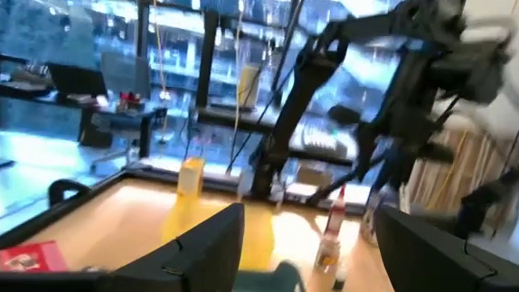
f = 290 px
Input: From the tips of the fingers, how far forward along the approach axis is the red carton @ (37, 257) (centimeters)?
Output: 12.6
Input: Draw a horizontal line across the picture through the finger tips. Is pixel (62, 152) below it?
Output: no
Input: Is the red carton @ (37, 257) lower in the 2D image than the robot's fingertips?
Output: yes
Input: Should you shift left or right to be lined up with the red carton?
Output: left
